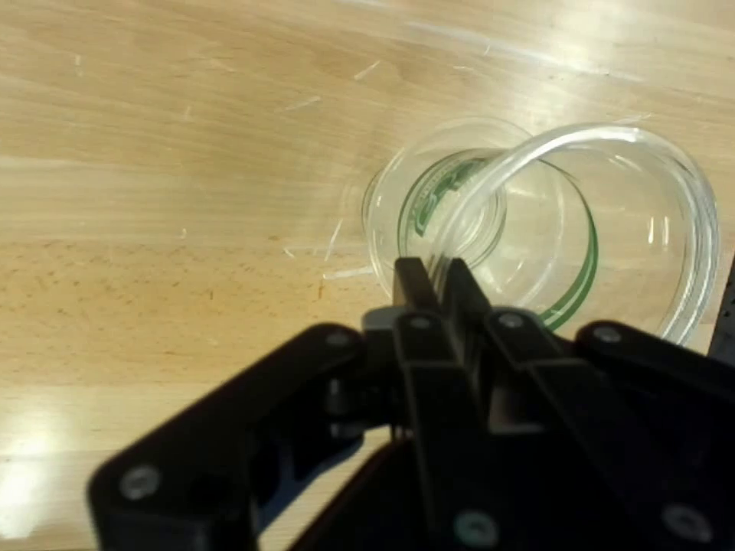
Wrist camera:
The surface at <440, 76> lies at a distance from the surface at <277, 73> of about 10.0 cm.
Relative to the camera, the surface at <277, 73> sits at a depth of 31.5 cm.
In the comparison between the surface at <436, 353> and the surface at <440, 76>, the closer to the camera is the surface at <436, 353>.
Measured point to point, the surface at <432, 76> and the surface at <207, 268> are 17.9 cm apart.
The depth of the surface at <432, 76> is 34.4 cm.
